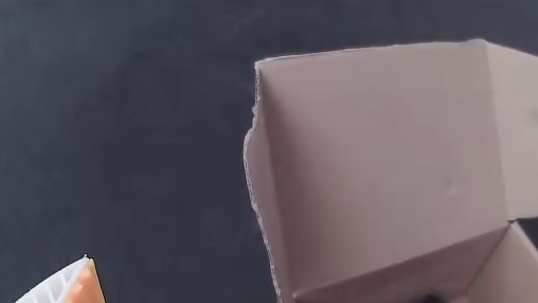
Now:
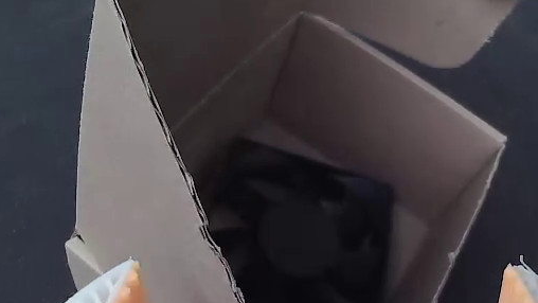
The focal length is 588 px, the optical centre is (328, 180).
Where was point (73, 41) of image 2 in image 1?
[240, 262]
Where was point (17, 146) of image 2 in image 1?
out of view
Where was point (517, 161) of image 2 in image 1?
out of view
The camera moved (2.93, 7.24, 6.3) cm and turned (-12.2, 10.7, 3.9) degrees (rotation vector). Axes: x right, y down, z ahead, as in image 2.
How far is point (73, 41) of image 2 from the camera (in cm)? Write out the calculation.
Match in image 1: (240, 262)
Lens distortion: too large to triangulate
Estimated depth ~ 35.4 cm
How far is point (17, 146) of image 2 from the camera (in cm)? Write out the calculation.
Match in image 1: out of view, so can't triangulate
Estimated depth ~ 29.9 cm
